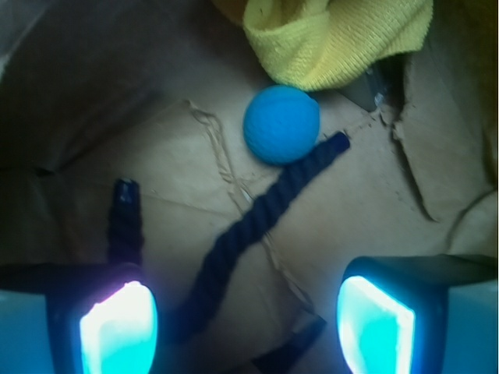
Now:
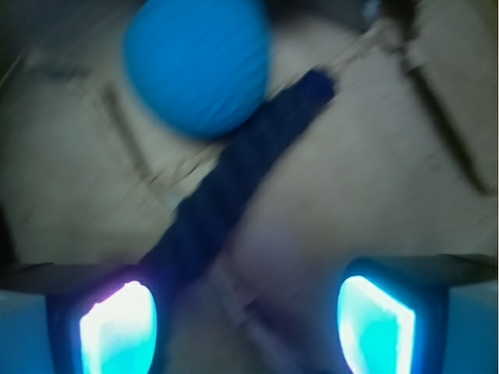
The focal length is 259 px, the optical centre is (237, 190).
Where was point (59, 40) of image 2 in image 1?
[191, 87]
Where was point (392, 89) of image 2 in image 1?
[382, 148]
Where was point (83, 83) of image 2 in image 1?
[204, 118]
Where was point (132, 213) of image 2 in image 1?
[222, 198]
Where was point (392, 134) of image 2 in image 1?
[377, 175]
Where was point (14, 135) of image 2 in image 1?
[155, 141]
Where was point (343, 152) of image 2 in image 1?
[347, 182]
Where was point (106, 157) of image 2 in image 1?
[211, 164]
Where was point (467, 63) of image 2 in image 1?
[433, 138]
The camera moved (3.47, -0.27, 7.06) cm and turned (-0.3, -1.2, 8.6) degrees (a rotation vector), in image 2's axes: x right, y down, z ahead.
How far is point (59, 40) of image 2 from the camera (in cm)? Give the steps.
Match in image 1: (191, 87)
Lens distortion: too large to triangulate
Estimated depth ≈ 9.4 cm
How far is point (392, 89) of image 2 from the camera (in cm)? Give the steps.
Match in image 1: (382, 148)
Lens distortion: too large to triangulate
Estimated depth ≈ 10.3 cm
